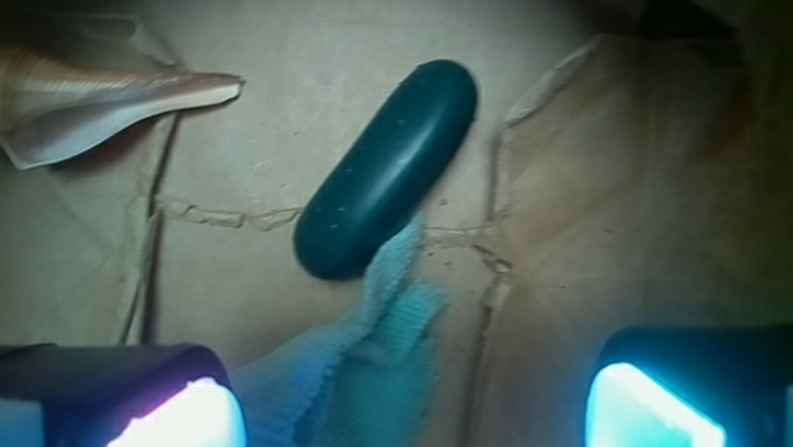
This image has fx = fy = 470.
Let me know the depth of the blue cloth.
Approx. 13.4 cm
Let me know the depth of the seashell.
Approx. 12.3 cm
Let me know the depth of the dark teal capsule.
Approx. 12.6 cm
